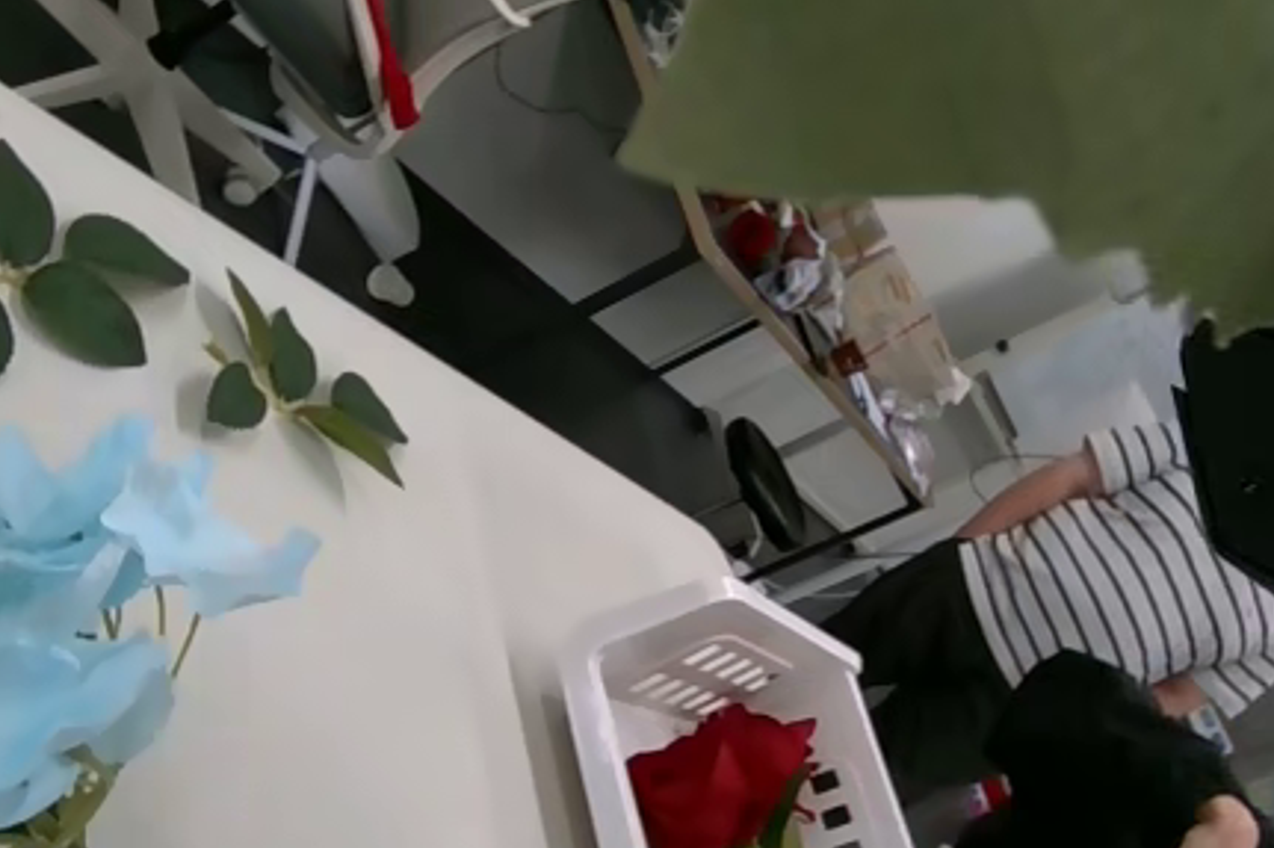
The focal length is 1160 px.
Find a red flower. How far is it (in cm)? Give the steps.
Pixel: (719, 787)
Endpoints: (704, 722), (752, 843)
Size in pixels = sqrt((752 - 704)**2 + (843 - 722)**2) = 130 px
Real size ~ 7.4 cm
Distance = focal length * real size / size in pixels = 1160 * 7.4 / 130 = 66.0 cm
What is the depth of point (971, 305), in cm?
387.7
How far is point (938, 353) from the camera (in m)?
2.90
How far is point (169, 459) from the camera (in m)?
0.45
